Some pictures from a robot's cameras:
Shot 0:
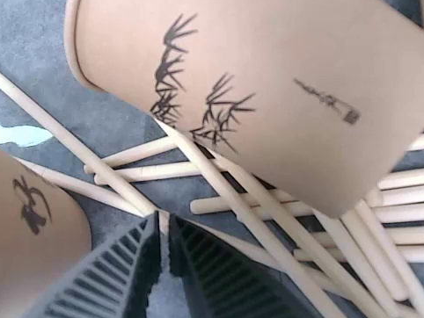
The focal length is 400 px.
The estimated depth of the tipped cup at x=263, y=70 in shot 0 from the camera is 10 cm.
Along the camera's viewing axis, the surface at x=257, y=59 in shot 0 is 10 cm out.
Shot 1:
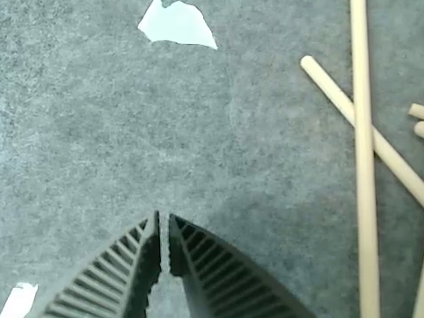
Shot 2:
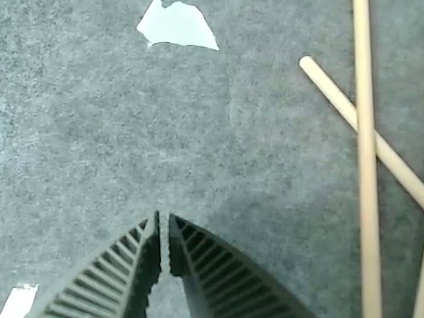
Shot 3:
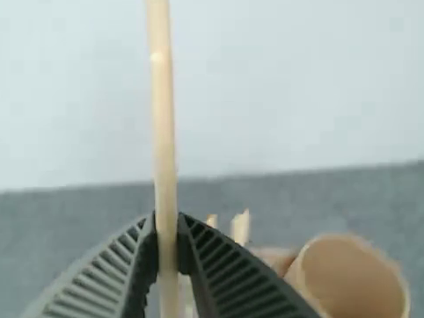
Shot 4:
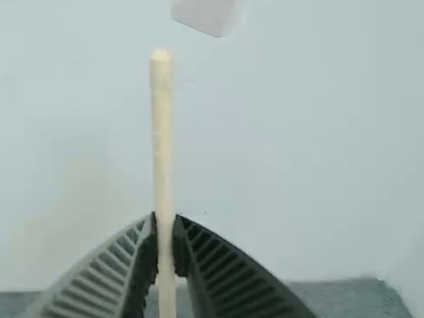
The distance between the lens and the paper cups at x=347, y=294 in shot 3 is 31 cm.
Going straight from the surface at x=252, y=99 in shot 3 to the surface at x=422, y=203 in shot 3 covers 35 cm.
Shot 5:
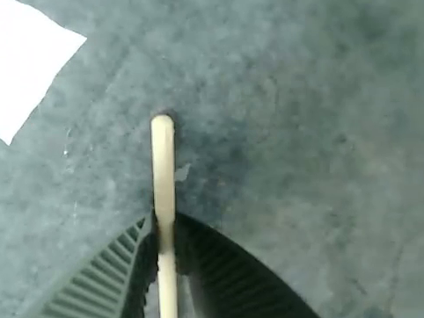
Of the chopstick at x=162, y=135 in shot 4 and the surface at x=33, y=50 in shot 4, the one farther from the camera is the surface at x=33, y=50 in shot 4.
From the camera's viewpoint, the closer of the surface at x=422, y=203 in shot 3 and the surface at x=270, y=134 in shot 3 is the surface at x=270, y=134 in shot 3.
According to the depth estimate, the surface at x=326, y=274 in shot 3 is 31 cm from the camera.
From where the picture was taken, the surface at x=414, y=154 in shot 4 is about 58 cm away.
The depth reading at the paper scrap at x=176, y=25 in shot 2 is 18 cm.
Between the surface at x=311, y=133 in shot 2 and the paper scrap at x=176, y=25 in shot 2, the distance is 8 cm.
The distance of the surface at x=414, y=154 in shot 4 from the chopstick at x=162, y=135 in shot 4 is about 55 cm.
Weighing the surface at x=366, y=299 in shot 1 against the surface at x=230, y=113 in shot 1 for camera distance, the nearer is the surface at x=366, y=299 in shot 1.
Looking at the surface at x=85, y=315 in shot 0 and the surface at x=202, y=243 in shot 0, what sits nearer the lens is the surface at x=85, y=315 in shot 0.
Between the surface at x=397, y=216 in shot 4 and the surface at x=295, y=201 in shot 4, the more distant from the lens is the surface at x=397, y=216 in shot 4.
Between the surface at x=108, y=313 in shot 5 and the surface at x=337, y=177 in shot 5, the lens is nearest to the surface at x=108, y=313 in shot 5.
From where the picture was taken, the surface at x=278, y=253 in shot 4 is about 59 cm away.
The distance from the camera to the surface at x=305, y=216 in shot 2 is 15 cm.
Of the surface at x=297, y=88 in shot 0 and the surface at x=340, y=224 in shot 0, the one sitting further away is the surface at x=340, y=224 in shot 0.
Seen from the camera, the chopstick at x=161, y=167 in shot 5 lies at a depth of 11 cm.
